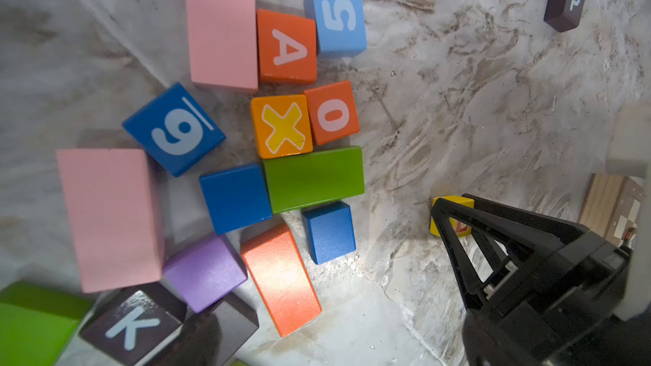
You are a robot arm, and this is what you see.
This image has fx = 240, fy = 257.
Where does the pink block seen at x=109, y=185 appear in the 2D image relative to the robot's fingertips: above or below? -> above
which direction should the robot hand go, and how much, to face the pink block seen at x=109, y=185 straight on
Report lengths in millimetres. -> left: 99 mm, up: 42 mm
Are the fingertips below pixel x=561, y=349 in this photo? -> no
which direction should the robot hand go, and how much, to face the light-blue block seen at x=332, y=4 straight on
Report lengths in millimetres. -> left: 5 mm, up: 112 mm
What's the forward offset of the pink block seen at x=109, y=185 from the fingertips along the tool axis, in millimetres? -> 31 mm
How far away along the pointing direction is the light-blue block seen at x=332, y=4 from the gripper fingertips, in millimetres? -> 95 mm
